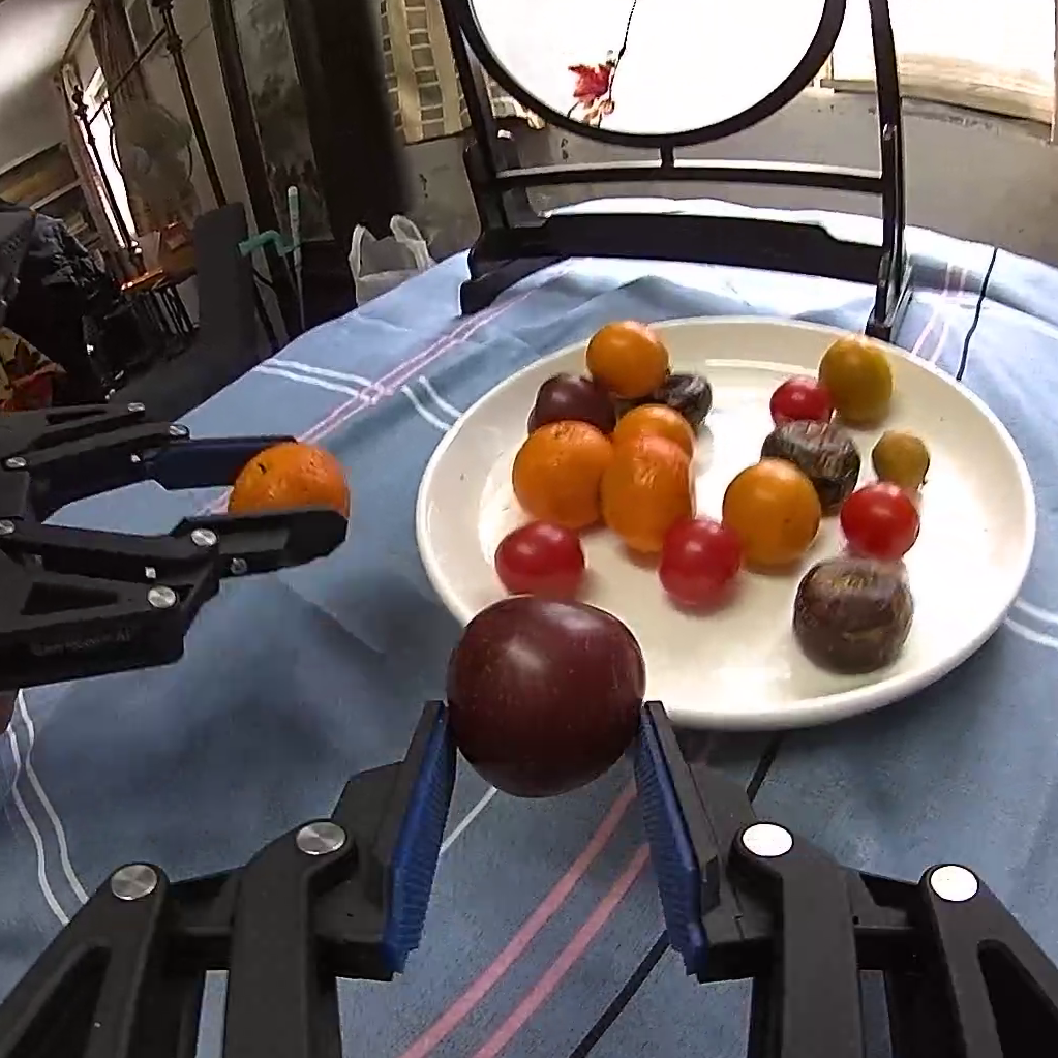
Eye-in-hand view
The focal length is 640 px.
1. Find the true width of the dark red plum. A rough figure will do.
~4 centimeters
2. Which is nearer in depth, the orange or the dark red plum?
The dark red plum
